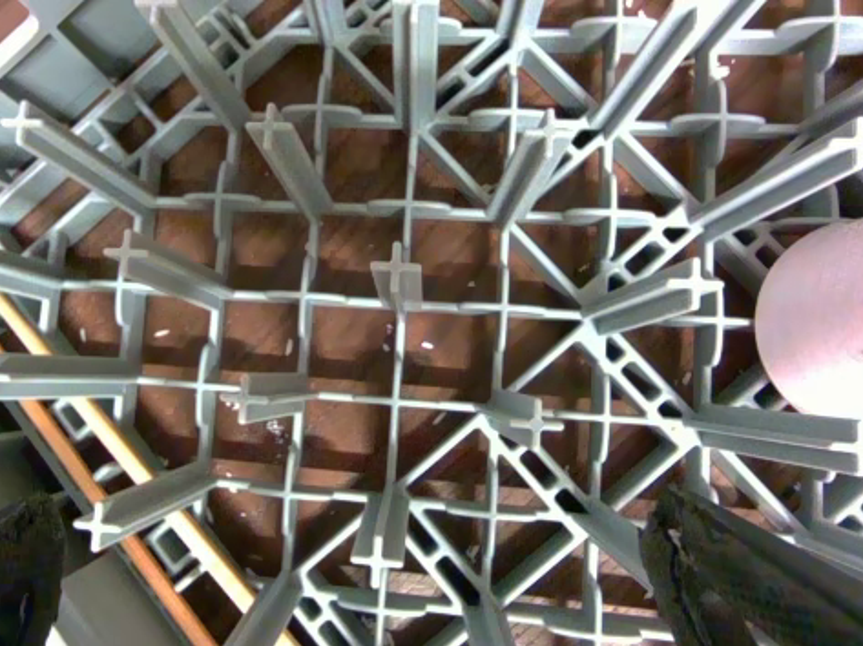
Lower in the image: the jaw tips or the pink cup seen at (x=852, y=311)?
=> The jaw tips
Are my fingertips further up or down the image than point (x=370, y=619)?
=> Up
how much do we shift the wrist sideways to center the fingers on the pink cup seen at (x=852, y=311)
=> Right 14.5 centimetres
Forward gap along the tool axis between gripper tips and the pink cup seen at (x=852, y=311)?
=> Approximately 8.4 centimetres
